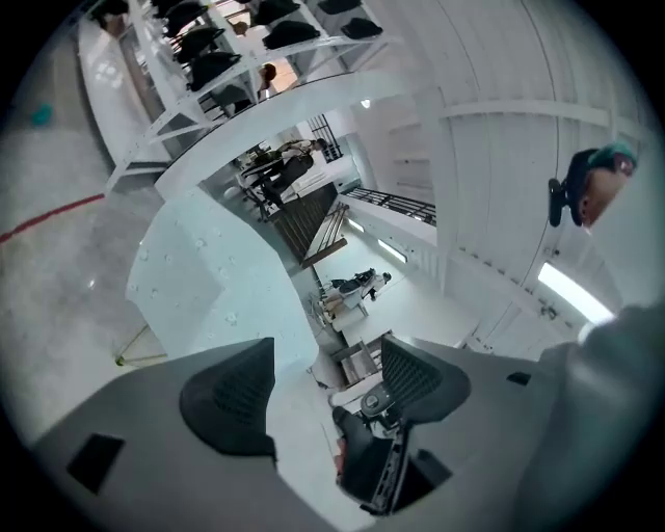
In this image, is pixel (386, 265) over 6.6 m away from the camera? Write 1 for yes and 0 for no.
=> 0
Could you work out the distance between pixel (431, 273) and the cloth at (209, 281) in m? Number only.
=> 4.10
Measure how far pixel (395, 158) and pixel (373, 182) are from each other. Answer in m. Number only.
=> 1.65
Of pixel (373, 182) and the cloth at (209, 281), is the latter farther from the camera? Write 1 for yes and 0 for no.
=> 0
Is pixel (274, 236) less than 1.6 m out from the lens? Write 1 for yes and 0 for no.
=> 0
